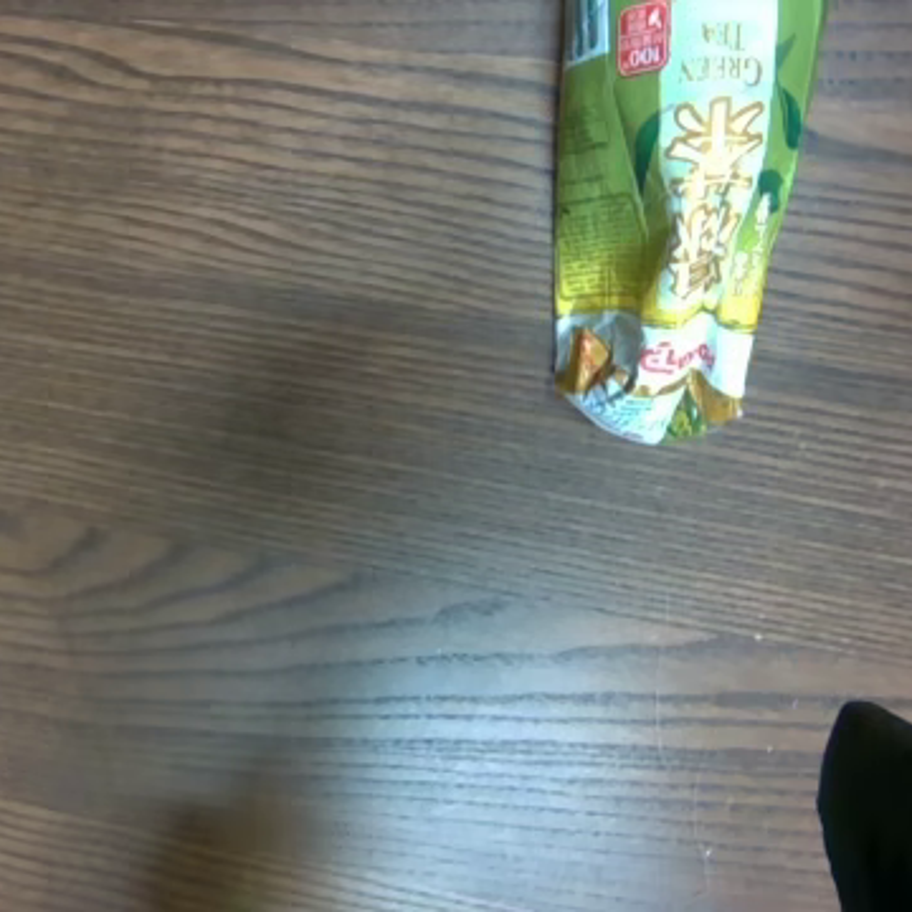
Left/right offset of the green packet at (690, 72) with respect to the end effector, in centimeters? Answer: right 7.2 centimeters
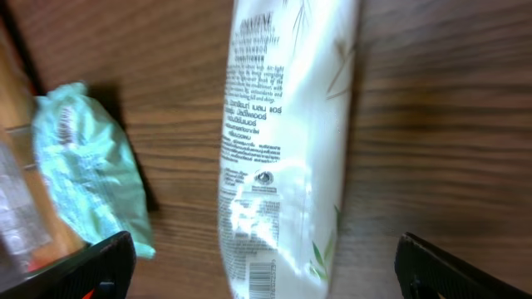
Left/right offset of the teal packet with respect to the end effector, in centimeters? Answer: left 12.1 centimeters
